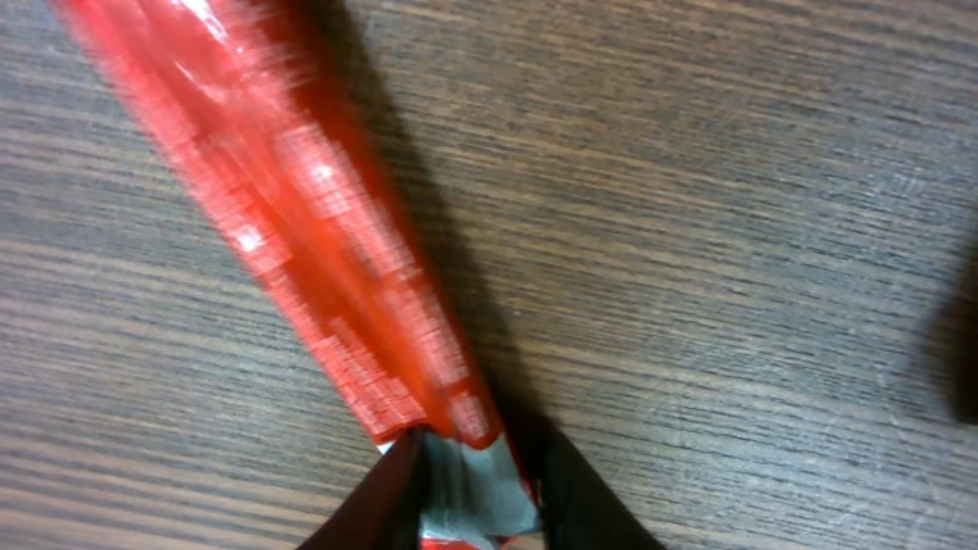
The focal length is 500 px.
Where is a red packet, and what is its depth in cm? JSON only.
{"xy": [216, 63], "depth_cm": 6.8}
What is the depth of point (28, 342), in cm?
9.7
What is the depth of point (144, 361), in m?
0.097
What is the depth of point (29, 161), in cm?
8.3
